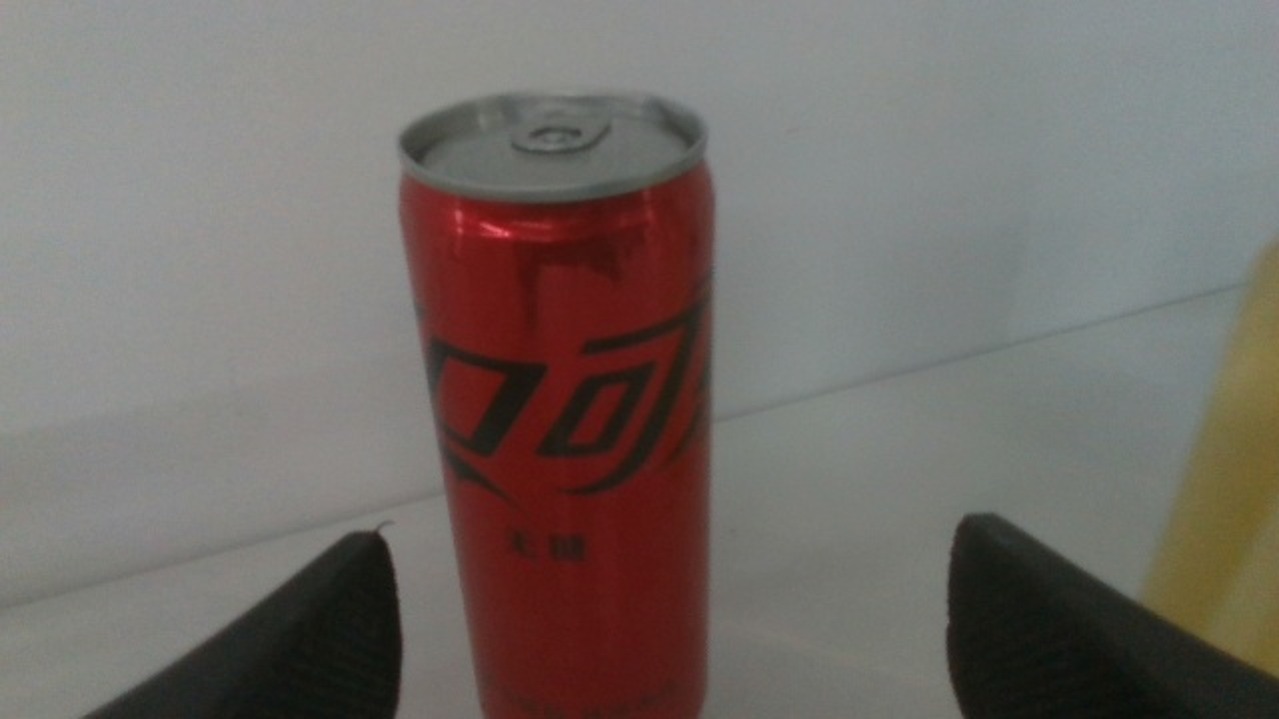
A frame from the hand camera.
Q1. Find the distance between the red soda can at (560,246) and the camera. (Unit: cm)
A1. 13.6 centimetres

